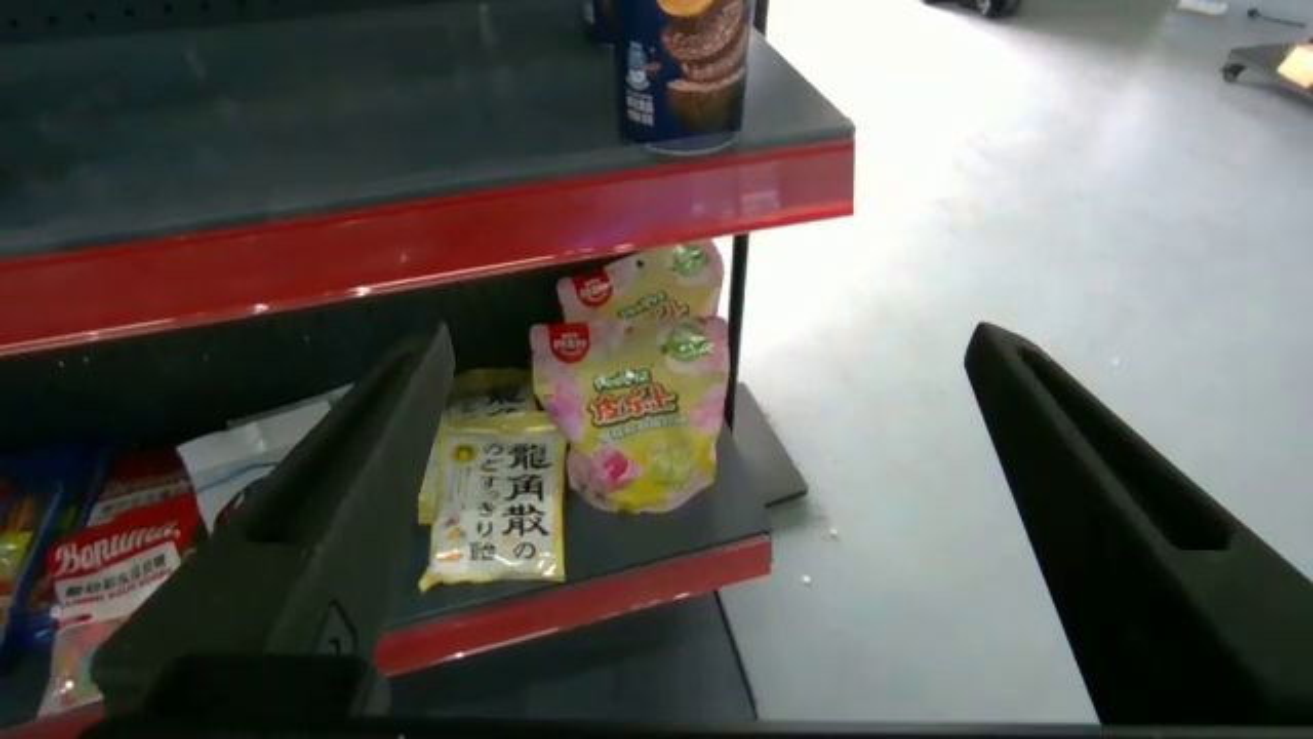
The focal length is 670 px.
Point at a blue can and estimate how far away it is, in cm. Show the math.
Pixel: (682, 37)
Edges: (618, 76), (745, 76)
Size in the image = 745 − 618 = 127 px
True size ≈ 6.1 cm
Distance = focal length × true size / size in the image = 670 × 6.1 / 127 = 32.2 cm
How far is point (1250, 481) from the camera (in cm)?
135.3
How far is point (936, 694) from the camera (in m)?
1.048
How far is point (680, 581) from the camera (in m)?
0.668
